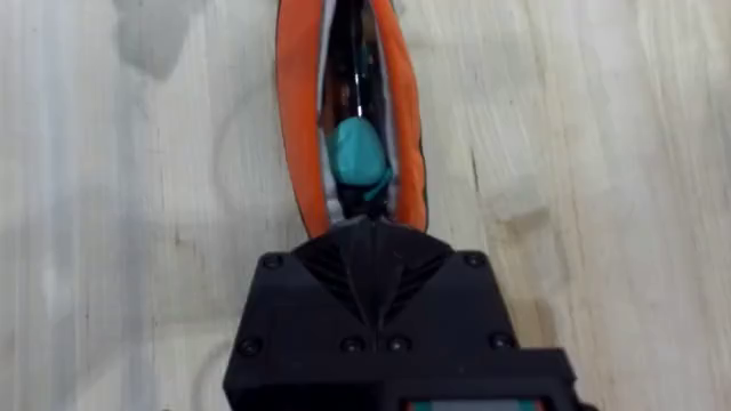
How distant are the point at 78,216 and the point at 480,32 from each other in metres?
0.316

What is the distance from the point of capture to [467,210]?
289 millimetres

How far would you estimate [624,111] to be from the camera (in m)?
0.301

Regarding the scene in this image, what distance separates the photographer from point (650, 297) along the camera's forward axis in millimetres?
280

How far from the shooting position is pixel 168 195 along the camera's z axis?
0.955 feet

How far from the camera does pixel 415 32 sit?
1.019 feet

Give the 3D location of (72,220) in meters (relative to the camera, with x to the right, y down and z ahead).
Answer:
(-0.206, 0.015, 0.288)

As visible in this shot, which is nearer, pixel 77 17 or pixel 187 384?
pixel 187 384

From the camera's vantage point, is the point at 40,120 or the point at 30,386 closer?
the point at 30,386

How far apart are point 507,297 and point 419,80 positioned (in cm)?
16.4

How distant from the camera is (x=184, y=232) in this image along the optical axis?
287 millimetres

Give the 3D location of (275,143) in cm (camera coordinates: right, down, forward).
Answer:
(-6.7, -4.0, 29.7)

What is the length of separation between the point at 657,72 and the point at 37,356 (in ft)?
1.553

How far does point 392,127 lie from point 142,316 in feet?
0.682

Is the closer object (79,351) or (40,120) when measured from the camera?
(79,351)

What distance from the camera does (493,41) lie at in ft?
1.015

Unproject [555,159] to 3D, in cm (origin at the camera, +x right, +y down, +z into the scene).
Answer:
(13.1, -2.9, 29.5)

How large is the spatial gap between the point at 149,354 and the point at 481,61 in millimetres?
307

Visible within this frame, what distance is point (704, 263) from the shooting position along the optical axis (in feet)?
0.930

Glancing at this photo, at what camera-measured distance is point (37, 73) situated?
1.002 feet

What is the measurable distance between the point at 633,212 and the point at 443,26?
7.45 inches
